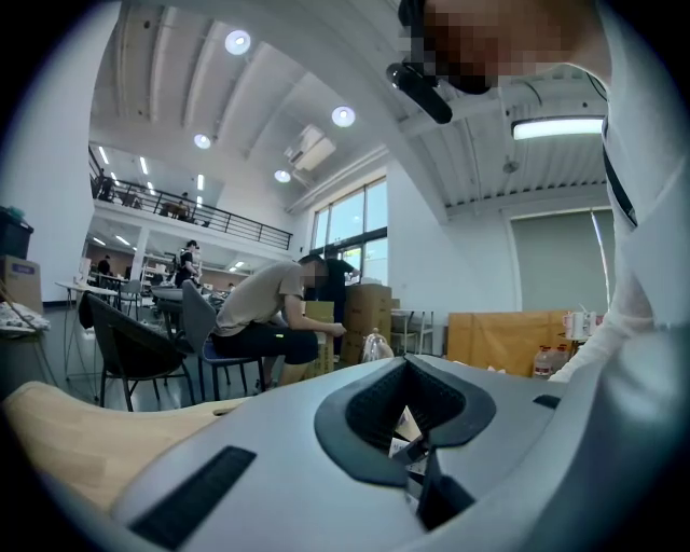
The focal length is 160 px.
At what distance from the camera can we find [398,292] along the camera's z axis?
316.2 cm

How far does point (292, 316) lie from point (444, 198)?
9.870 feet

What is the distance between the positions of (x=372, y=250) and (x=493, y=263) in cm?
267.6

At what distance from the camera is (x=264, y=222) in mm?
5963

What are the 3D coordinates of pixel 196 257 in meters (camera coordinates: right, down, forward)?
(-5.073, -0.627, 4.264)

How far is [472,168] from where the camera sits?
169.4 centimetres

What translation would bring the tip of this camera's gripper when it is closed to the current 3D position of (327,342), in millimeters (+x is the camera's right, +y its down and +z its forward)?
(-165, 432, 1022)

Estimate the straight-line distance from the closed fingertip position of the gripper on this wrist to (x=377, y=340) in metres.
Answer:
0.61

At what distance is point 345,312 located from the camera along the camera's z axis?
2.22m

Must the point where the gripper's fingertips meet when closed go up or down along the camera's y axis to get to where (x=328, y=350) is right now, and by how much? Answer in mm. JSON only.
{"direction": "down", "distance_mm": 499}

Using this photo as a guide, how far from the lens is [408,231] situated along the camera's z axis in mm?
3249

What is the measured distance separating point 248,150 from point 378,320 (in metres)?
7.29

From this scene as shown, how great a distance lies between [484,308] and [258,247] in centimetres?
698.2

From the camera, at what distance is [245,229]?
5.49 m

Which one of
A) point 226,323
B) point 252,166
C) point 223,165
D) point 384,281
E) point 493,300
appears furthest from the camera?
point 252,166

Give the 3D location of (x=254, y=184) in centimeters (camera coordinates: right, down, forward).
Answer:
(-377.1, -366.7, 553.3)

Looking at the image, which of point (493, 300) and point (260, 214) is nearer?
point (493, 300)

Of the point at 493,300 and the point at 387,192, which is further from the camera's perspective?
the point at 387,192

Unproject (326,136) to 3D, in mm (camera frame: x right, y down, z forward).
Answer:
(-637, -3930, 3738)

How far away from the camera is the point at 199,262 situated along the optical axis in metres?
4.38

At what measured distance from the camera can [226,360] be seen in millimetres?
681

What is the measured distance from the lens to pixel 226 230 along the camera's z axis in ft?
16.55

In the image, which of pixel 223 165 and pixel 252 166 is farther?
pixel 252 166

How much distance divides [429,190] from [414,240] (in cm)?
125.8

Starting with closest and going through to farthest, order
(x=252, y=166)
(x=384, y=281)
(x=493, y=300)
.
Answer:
(x=493, y=300) → (x=384, y=281) → (x=252, y=166)

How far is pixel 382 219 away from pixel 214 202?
20.014ft

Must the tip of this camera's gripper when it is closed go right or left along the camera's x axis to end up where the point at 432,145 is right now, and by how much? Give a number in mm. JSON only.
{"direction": "right", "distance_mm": 990}
